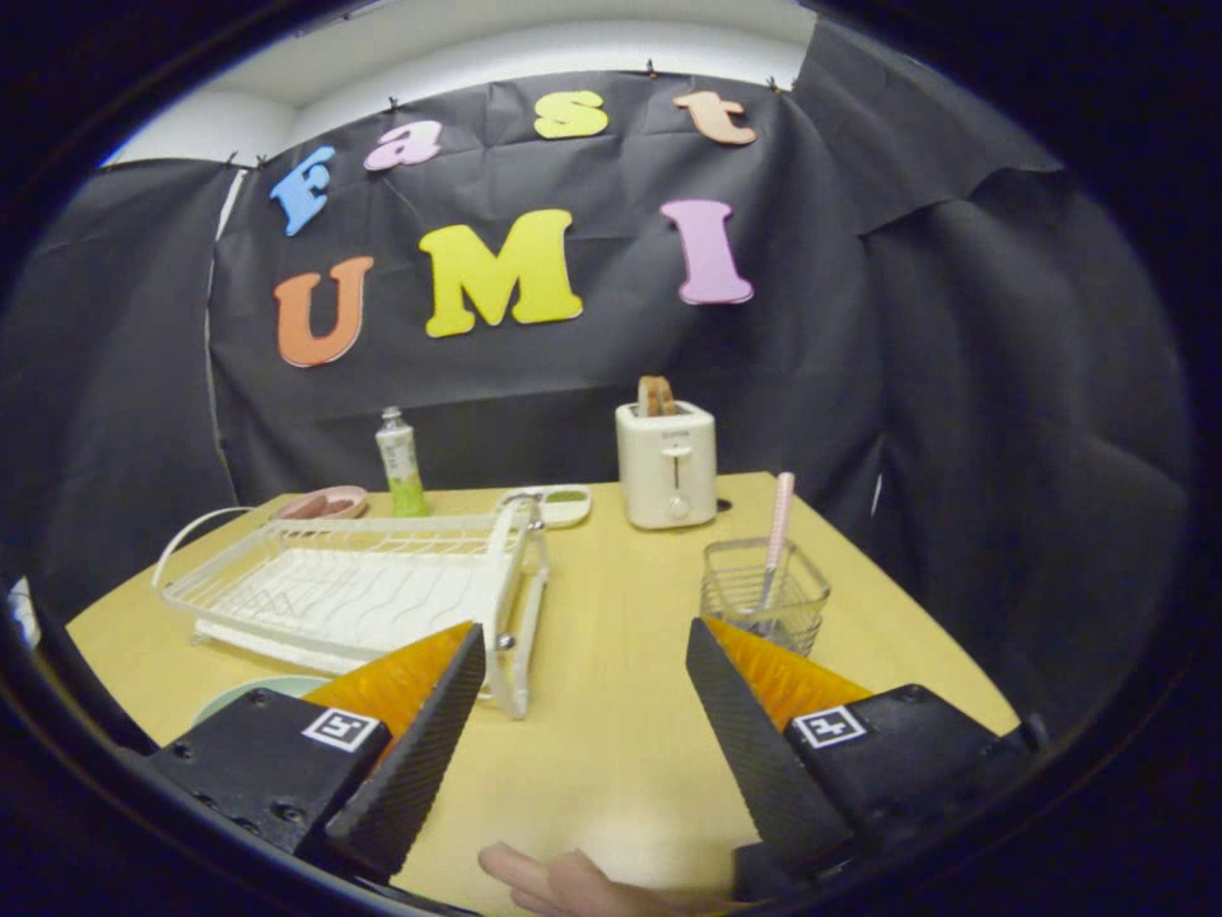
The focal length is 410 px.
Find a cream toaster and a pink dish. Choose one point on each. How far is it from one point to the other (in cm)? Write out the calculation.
Cream toaster: pixel (666, 461), depth ≈ 54.3 cm
Pink dish: pixel (323, 503), depth ≈ 72.4 cm
Difference across the image ≈ 66.5 cm
Depth difference = 72.4 − 54.3 = 18.1 cm
Straight-line distance = √(difference across the image² + depth difference²) = √(66.5² + 18.1²) = 68.9 cm
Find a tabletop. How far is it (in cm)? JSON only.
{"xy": [603, 752], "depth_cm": 20.2}
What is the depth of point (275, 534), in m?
0.466
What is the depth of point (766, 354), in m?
0.806
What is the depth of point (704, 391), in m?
0.838
